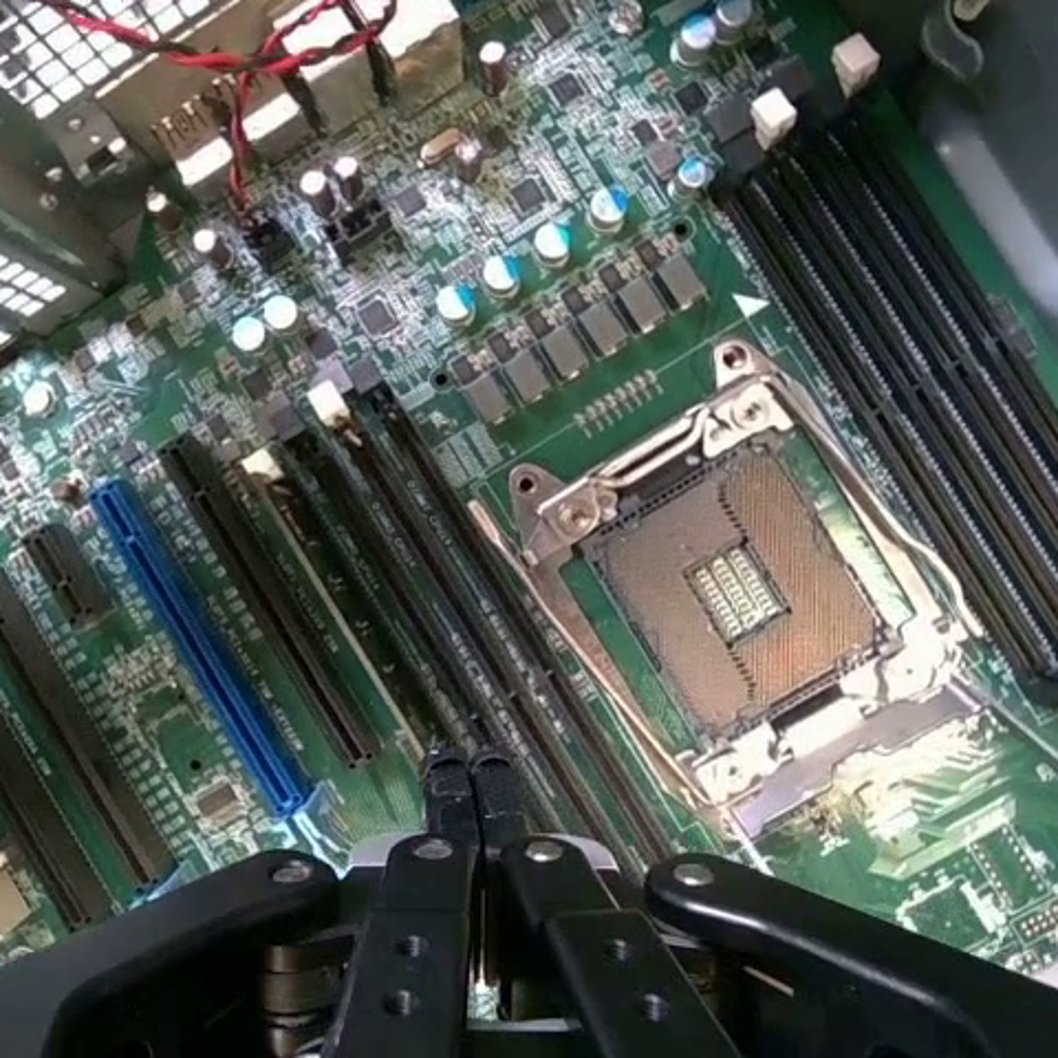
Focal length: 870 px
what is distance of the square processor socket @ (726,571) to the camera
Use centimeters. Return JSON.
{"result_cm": 20.2}
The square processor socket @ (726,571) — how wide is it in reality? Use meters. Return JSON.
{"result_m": 0.048}
